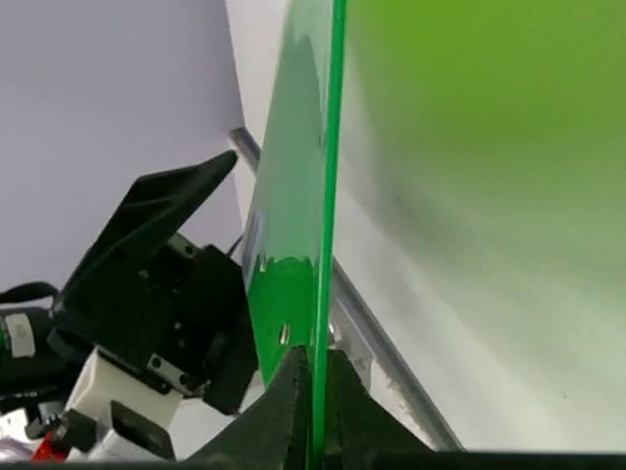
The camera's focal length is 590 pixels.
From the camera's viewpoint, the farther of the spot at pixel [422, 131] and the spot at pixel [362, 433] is the spot at pixel [422, 131].
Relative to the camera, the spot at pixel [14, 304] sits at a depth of 42.1 centimeters.
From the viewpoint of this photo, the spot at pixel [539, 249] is 25.4 centimeters away.
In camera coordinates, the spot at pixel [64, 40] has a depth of 62.1 centimeters.
